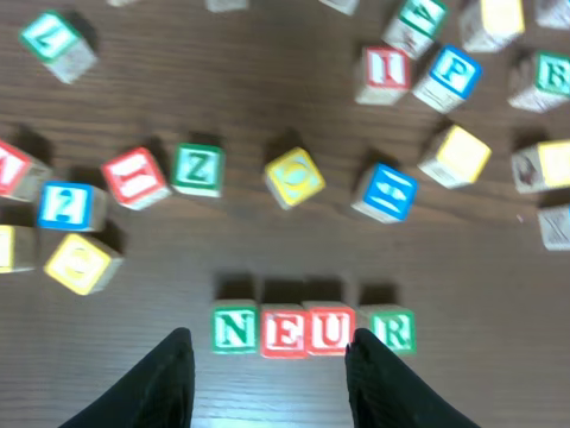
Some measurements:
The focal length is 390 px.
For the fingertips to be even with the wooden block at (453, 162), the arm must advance 7 inches.
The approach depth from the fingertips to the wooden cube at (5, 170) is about 6 inches.
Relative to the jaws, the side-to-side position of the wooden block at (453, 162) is 5 inches to the right.
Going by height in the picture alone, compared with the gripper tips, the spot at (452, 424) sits lower.
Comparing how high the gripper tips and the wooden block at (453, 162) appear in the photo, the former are lower.
